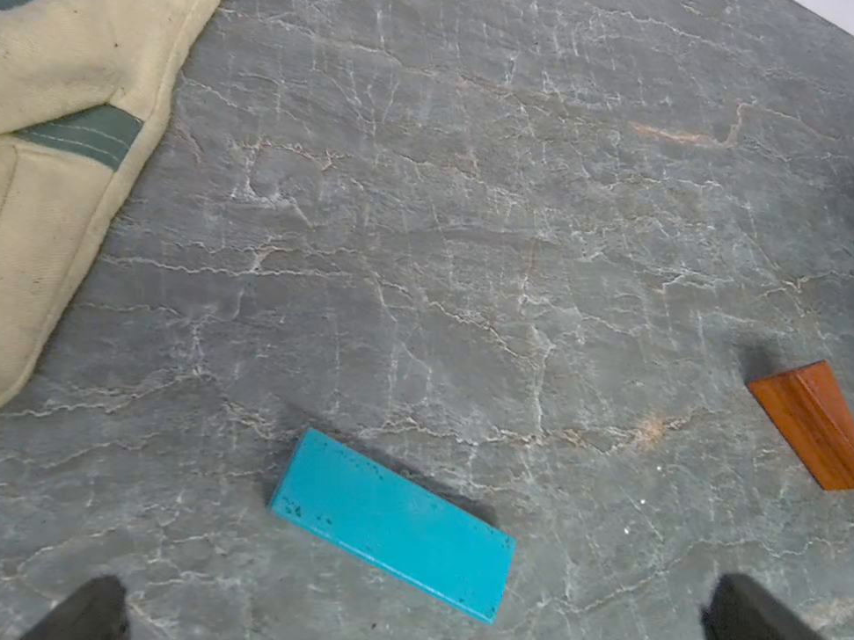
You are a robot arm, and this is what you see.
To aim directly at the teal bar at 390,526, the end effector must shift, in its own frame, down.
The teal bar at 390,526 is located 12.3 centimetres from the end effector's fingertips.
